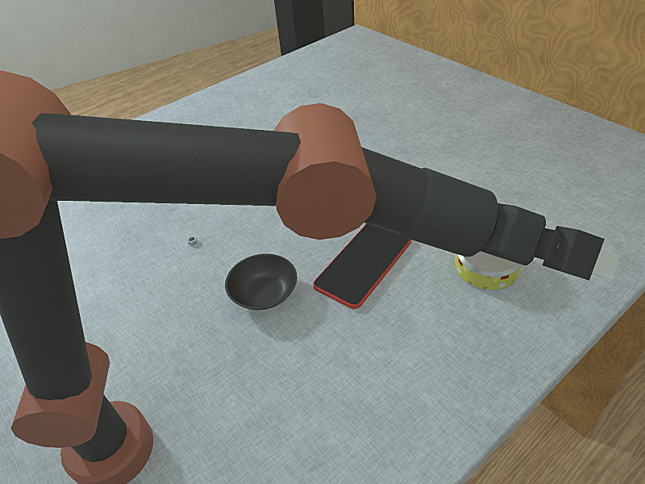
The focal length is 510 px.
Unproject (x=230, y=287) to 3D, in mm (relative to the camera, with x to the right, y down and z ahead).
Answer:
(-122, 60, 675)

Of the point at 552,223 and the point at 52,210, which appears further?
the point at 552,223

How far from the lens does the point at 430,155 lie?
88.6cm

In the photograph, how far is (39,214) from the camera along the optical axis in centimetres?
27.4

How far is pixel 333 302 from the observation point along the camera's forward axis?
669mm

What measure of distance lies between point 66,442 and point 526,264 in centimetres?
41.4

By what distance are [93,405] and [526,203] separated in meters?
0.646

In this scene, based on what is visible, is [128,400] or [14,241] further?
[128,400]

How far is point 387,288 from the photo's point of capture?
68.0cm

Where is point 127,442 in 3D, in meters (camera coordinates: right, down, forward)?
(-0.198, 0.203, 0.516)

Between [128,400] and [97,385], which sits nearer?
[97,385]

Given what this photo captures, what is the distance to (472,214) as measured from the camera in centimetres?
35.5

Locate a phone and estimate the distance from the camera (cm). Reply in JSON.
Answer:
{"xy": [361, 265], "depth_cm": 70.1}

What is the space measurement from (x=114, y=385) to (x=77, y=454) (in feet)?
0.335

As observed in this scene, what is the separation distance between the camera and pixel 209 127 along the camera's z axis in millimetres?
315

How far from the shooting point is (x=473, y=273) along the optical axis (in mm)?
652

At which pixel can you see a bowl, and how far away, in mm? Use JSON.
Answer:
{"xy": [261, 281], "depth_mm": 699}

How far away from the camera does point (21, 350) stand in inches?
14.68

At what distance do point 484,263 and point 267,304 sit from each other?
0.943 ft
